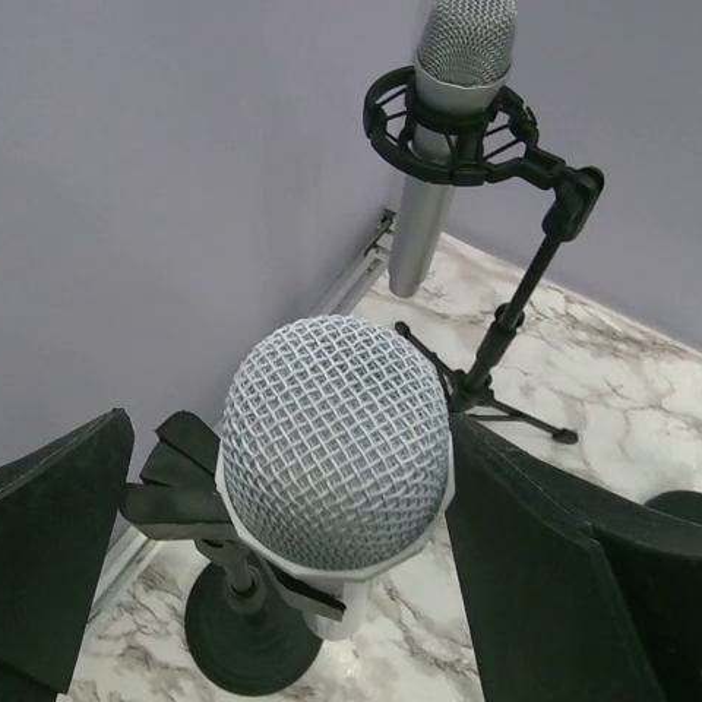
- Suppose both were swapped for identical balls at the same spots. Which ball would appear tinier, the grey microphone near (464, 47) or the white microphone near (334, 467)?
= the grey microphone
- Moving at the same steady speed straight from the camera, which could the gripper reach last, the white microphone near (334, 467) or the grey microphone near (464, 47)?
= the grey microphone
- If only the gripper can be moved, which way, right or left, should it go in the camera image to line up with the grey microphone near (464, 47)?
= right
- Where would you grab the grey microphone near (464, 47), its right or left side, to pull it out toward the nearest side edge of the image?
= right
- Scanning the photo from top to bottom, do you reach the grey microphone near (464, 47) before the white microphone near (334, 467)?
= yes
